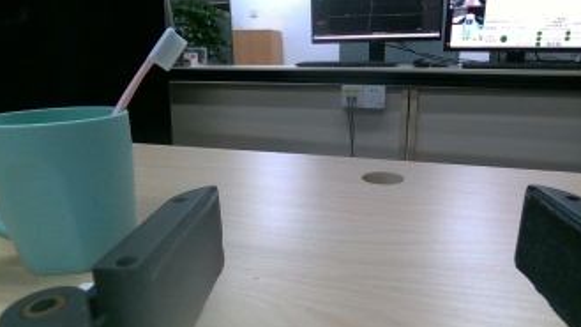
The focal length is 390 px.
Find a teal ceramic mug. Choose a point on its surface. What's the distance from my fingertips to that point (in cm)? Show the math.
Where the fingertips would meet: pixel (367, 204), depth ≈ 11.2 cm
Teal ceramic mug: pixel (52, 151), depth ≈ 22.1 cm
Ahead = object depth − fingertip depth = 22.1 − 11.2 = 10.9 cm
Right of the fingertips ≈ -17.4 cm
Down from the fingertips ≈ -2.4 cm
Distance = √(ahead² + right² + down²) = √(10.9² + (-17.4)² + (-2.4)²) = 20.7 cm
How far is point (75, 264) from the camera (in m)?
0.251
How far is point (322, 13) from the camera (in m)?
1.763
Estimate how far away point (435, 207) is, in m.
0.361
